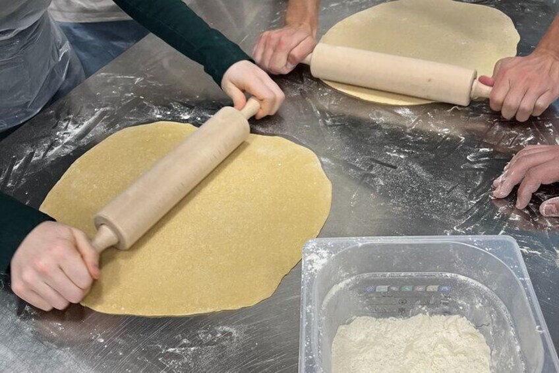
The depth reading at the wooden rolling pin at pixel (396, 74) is 52.3 inches.
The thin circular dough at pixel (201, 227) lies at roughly 46.0 inches from the camera.
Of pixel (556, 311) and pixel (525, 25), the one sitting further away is pixel (525, 25).
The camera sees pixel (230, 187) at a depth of 48.1 inches.
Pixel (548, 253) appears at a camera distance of 43.7 inches.
